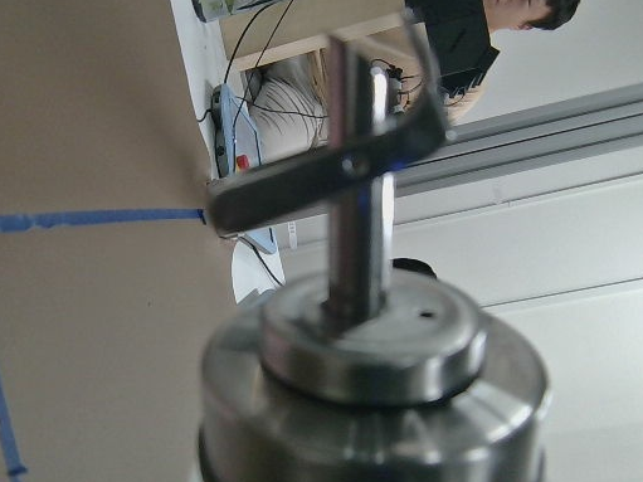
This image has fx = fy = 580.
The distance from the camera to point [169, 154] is 57.7 cm.
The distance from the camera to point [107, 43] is 49.7 cm.
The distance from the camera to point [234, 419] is 13.3 cm.
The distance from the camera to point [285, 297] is 15.8 cm.
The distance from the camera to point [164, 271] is 51.1 cm.
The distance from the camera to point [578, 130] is 58.6 cm.
